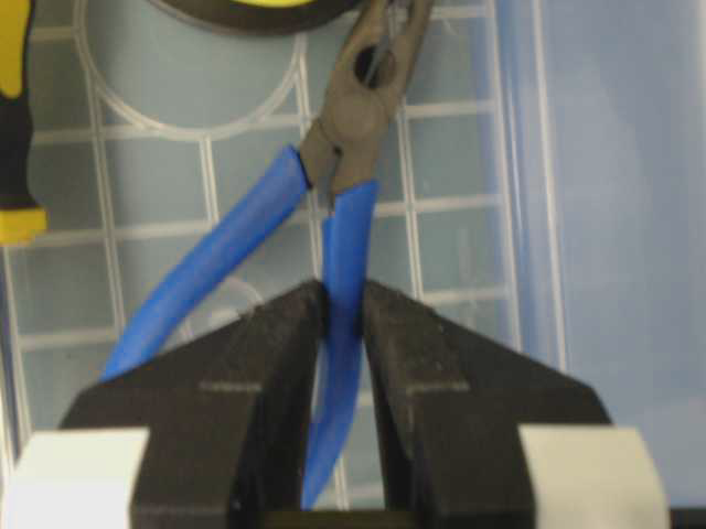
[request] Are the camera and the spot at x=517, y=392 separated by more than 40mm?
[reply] Yes.
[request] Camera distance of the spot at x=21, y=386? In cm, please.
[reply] Around 17.5cm.
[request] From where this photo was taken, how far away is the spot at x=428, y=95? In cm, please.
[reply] Approximately 18.3cm.
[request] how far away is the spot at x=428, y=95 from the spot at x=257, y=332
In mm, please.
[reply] Roughly 95mm in a straight line.
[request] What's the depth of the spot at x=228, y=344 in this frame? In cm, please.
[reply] That's 10.8cm.
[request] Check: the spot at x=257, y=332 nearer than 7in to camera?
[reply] Yes.
